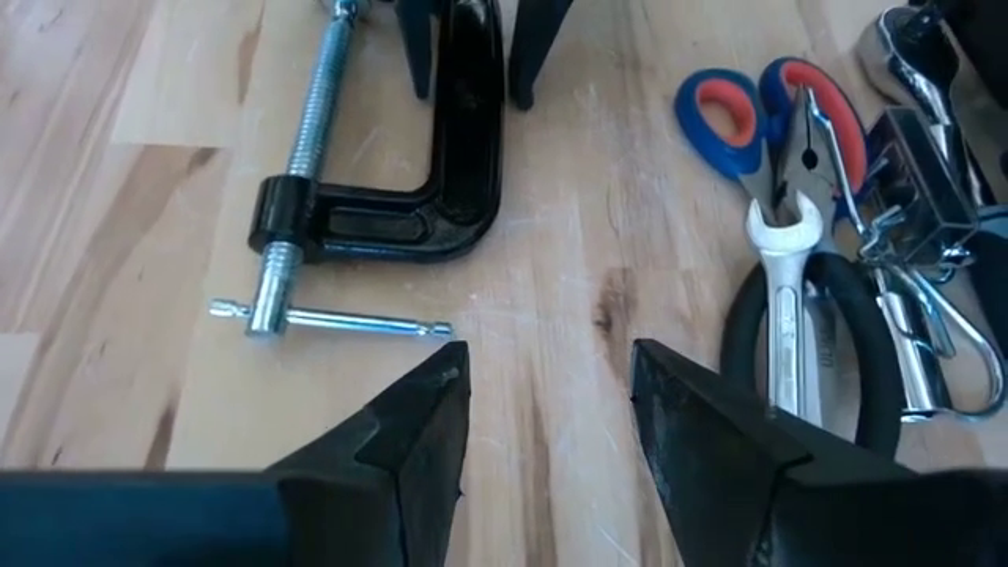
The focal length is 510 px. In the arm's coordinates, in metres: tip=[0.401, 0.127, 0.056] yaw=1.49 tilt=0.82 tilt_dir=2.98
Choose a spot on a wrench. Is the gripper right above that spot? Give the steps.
Wrench: pixel (781, 300)
Going straight down, the gripper lands at: (517, 425)
Gap right in the picture ≈ 0.092 m
Gap up in the picture ≈ 0.041 m
Picture right, in the arm's axes = (cos(yaw), sin(yaw)) = (cos(1.49), sin(1.49)) = (0.081, 0.997)
Picture up, in the arm's axes = (-sin(yaw), cos(yaw)) = (-0.997, 0.081)
Move = gap right · picture right + gap up · picture up = 0.092 · (0.081, 0.997) + 0.041 · (-0.997, 0.081) = (-0.033, 0.095) m
Target = tip + move = (0.401, 0.127) + (-0.033, 0.095) = (0.368, 0.222) m
Distance to move = √((-0.033)² + 0.095²) = 0.101 m
Lined up (within 0.02 m)? 0.101 ≥ 0.02, so no
